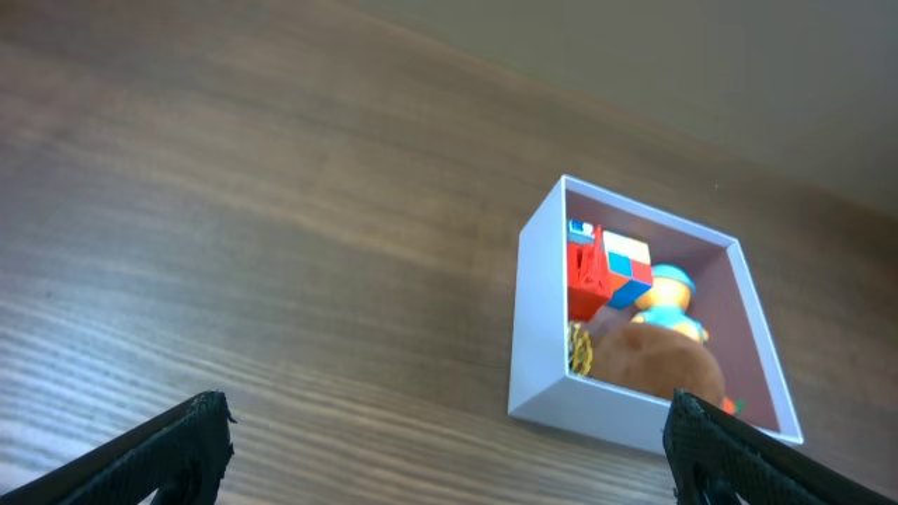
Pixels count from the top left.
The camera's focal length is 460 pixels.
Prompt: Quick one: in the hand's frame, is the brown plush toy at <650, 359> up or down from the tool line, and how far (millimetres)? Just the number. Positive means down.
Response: +151

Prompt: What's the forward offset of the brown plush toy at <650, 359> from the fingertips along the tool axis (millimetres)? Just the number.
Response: 203

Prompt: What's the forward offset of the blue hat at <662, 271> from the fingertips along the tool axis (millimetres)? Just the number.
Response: 322

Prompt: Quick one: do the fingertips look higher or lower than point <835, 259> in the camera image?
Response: lower

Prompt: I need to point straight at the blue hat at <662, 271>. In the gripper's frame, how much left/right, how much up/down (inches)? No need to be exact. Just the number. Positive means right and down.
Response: (+8, +5)

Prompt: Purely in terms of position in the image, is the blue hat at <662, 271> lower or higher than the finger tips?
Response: higher

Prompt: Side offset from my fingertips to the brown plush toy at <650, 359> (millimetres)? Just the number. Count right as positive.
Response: +152

